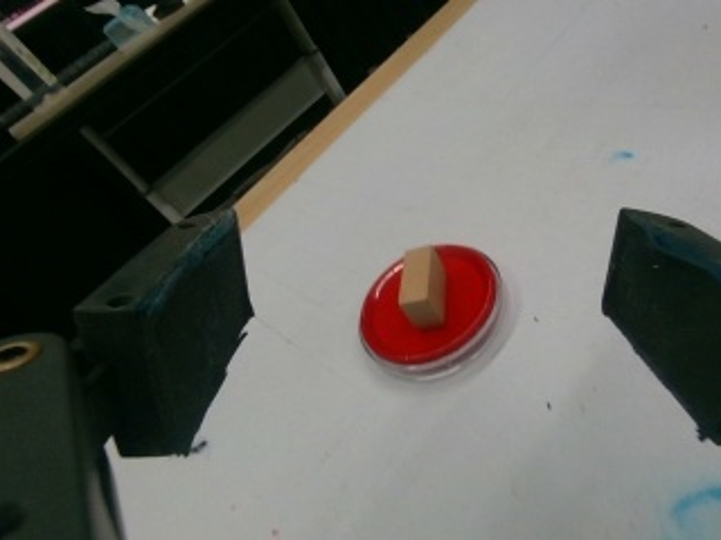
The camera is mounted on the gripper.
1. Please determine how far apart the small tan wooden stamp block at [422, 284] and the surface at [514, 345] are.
0.052 m
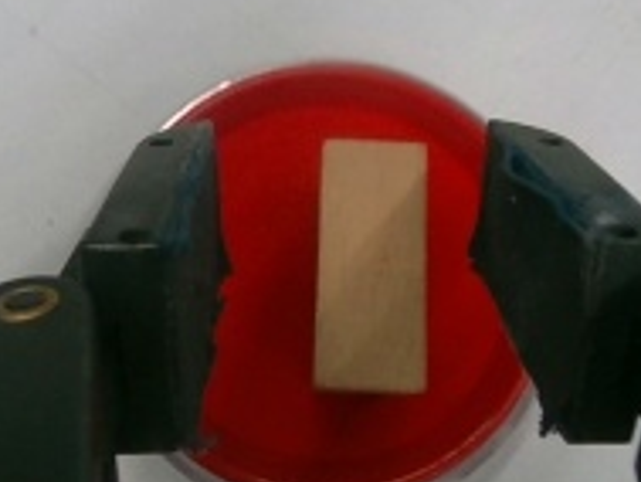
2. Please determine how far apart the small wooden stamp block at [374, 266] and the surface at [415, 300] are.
0.007 m
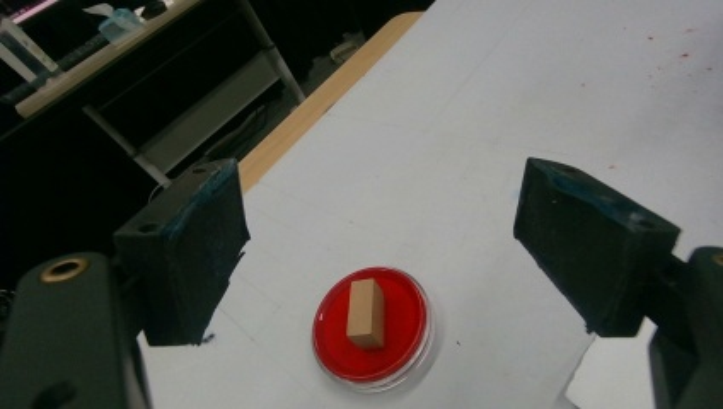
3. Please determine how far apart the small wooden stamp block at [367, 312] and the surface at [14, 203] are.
1.682 m
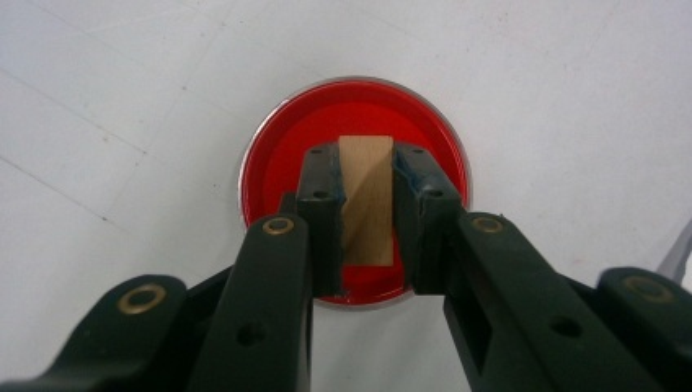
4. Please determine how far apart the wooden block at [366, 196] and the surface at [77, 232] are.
0.120 m
